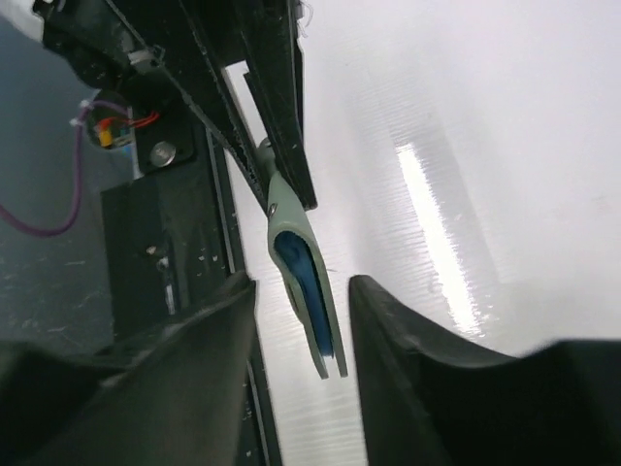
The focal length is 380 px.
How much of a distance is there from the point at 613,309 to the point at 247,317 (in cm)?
31.2

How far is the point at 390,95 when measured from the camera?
0.377m

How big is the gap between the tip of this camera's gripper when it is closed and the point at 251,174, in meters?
0.046

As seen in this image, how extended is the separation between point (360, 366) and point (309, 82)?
0.356 m

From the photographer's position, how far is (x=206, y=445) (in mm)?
75

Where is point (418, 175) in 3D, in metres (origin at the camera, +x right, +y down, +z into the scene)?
(0.102, -0.051, 0.353)

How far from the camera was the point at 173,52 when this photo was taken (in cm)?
12.1

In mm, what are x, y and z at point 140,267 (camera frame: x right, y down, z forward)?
(-177, 39, 399)

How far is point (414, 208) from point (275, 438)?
0.239 meters

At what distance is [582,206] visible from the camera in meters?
0.314

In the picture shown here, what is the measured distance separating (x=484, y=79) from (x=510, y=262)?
175 millimetres

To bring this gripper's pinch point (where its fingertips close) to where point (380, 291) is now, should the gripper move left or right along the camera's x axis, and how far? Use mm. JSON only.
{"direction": "right", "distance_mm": 24}

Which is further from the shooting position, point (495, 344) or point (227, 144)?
point (495, 344)

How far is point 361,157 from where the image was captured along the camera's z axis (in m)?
0.370

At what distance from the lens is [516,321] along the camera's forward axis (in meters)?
0.306

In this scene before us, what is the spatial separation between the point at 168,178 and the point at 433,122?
0.923ft

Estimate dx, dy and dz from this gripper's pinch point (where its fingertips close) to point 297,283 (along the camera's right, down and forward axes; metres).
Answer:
(-0.001, 0.000, -0.017)

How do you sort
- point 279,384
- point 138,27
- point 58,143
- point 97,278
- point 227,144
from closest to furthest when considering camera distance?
1. point 138,27
2. point 227,144
3. point 279,384
4. point 97,278
5. point 58,143

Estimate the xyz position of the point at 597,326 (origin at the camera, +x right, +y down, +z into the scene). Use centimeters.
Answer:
(22.4, 7.5, 29.2)

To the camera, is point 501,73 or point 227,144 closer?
point 227,144

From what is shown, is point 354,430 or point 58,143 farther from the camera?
point 58,143

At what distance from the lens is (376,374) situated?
0.264 feet

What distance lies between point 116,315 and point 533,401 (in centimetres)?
42.8

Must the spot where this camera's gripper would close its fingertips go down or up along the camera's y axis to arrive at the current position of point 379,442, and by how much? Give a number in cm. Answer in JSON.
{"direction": "down", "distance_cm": 2.6}

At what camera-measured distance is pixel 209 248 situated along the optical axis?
38.6 centimetres

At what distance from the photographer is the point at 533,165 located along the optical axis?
33.0cm

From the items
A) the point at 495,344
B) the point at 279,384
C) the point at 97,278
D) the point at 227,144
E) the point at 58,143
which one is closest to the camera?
the point at 227,144
